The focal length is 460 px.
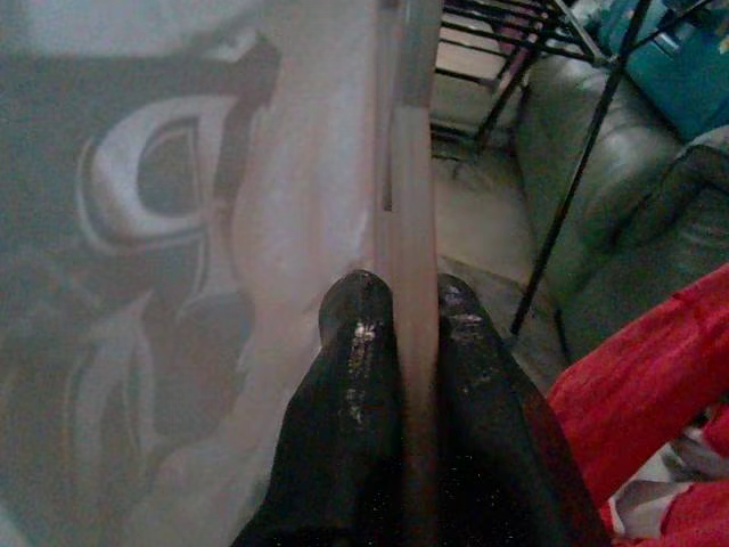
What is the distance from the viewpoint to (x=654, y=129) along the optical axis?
0.77 meters

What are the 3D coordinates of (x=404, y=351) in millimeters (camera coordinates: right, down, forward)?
(6, 12, 70)

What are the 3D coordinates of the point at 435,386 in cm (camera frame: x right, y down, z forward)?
(1.1, 1.8, 6.9)

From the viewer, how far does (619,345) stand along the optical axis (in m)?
0.37

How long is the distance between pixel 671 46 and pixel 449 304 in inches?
37.62

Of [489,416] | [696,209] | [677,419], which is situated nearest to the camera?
[489,416]

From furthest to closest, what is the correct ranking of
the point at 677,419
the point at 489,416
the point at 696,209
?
the point at 696,209 > the point at 677,419 > the point at 489,416

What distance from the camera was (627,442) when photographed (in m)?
0.36

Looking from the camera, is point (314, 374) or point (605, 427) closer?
point (314, 374)

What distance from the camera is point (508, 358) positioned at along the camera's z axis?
70mm

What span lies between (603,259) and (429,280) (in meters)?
0.84

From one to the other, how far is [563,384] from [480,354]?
1.289 feet

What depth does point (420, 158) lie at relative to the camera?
8.4 centimetres

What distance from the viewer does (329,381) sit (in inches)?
2.48

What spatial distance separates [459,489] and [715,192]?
738 millimetres

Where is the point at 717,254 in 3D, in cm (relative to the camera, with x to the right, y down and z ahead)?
(46.7, -2.0, 60.2)

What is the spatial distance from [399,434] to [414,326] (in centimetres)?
1.7

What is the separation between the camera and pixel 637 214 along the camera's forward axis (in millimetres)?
730

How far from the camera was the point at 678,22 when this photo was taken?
2.407ft

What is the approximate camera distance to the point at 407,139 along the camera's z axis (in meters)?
0.09

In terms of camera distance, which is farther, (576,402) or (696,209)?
(696,209)

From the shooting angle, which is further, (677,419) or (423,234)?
(677,419)
